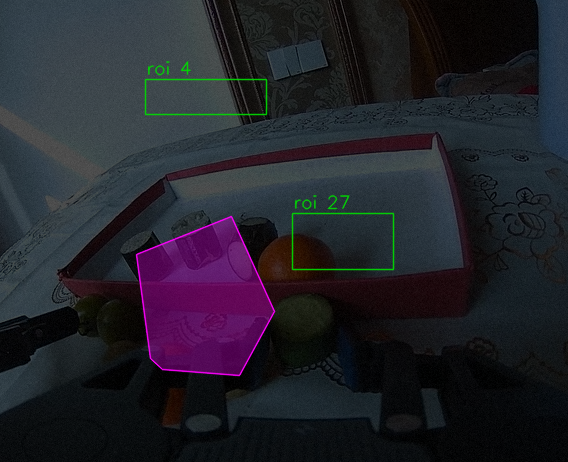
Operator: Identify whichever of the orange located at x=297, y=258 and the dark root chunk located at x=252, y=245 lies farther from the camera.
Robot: the dark root chunk
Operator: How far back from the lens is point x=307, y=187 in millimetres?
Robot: 328 millimetres
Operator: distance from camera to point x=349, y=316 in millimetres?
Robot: 174 millimetres
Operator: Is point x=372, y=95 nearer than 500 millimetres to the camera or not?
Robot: no
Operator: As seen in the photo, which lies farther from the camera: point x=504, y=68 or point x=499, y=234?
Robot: point x=504, y=68
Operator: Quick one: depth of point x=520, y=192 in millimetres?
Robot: 229 millimetres
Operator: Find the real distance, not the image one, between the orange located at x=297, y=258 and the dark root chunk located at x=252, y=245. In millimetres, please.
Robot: 40 millimetres
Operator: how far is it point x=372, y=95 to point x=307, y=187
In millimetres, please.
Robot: 916 millimetres
